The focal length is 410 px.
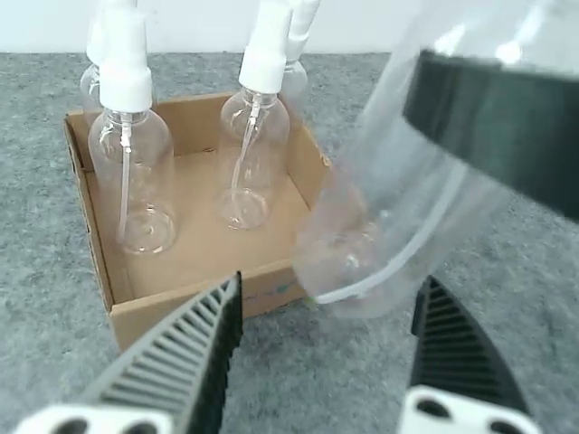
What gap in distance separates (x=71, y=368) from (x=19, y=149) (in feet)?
0.606

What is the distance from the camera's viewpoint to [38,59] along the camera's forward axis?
0.386 meters

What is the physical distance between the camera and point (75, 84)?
0.371 metres

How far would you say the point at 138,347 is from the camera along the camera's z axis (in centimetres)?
9.1

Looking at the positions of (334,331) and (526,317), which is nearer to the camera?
(334,331)

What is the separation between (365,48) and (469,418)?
488 millimetres

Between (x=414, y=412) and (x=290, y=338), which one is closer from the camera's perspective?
(x=414, y=412)

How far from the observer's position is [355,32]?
471mm

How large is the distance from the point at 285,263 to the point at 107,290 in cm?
9.3

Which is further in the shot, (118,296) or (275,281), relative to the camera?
(118,296)

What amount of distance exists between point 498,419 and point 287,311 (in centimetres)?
19.3

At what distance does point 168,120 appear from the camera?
299 millimetres

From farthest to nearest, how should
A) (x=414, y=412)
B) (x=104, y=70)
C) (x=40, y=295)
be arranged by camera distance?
(x=40, y=295) > (x=104, y=70) > (x=414, y=412)

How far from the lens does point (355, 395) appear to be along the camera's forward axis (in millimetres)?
234

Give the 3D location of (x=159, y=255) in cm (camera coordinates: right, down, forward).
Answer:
(-8.5, 2.5, 27.0)

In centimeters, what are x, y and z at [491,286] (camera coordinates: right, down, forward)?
(14.9, 5.0, 30.1)

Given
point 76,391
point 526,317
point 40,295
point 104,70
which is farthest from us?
point 526,317

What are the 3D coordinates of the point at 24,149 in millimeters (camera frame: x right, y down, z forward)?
(-201, -52, 312)

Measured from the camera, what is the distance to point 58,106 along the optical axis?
34.9cm

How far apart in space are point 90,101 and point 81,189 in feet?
0.172

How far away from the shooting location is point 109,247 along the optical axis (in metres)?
0.267

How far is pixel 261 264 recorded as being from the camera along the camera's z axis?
278 millimetres

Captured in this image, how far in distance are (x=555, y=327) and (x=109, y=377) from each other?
1.006ft
